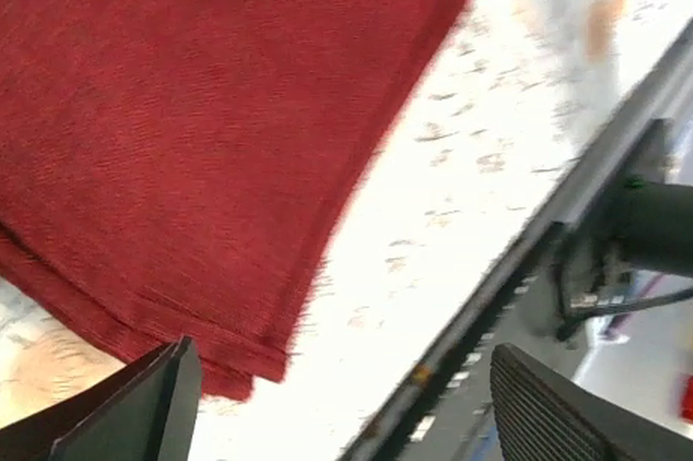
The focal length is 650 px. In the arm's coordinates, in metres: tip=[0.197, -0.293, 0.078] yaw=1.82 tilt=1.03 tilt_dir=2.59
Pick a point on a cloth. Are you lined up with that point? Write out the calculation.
Cloth: pixel (108, 77)
Spot straight below the gripper: (178, 300)
Gap right in the picture ≈ -0.017 m
Gap up in the picture ≈ 0.062 m
Picture right, in the arm's axes = (cos(yaw), sin(yaw)) = (cos(1.82), sin(1.82)) = (-0.247, 0.969)
Picture up, in the arm's axes = (-sin(yaw), cos(yaw)) = (-0.969, -0.247)
Move = gap right × picture right + gap up × picture up = -0.017 × (-0.247, 0.969) + 0.062 × (-0.969, -0.247) = (-0.056, -0.032) m
Goal = tip + move = (0.197, -0.293) + (-0.056, -0.032) = (0.141, -0.325) m
Distance to move = √((-0.056)² + (-0.032)²) = 0.064 m
Lined up (within 0.02 m)? 0.064 ≥ 0.02, so no
